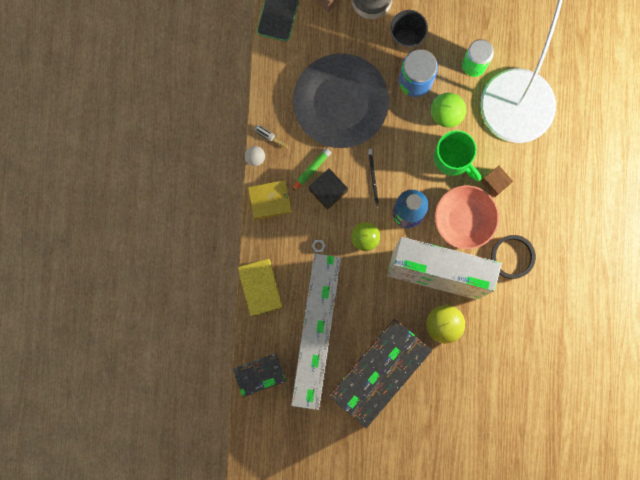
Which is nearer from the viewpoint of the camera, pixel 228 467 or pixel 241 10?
pixel 228 467

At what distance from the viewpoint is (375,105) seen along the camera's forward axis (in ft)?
9.858

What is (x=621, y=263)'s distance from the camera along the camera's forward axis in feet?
9.785

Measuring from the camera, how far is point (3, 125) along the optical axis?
3810 millimetres

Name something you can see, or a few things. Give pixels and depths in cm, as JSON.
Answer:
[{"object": "bottle", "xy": [410, 208], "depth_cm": 279.8}, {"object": "cup", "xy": [408, 30], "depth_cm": 302.7}]

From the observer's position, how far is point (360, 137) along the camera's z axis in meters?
2.992

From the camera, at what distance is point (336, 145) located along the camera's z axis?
298.7 centimetres

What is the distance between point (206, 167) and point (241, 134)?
131 millimetres

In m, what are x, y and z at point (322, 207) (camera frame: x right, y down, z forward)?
(0.005, -0.069, 2.994)

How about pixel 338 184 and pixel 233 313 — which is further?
pixel 233 313

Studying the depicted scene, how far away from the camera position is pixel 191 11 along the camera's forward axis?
384.0 centimetres

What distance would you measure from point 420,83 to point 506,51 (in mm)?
256

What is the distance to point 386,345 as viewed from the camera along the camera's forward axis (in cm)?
286.9

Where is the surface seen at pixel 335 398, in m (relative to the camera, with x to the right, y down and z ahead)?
(0.032, 0.323, 2.859)

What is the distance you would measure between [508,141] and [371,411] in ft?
2.131

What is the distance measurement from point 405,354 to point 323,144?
1.584 ft

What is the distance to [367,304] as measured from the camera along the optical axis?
2.974 m
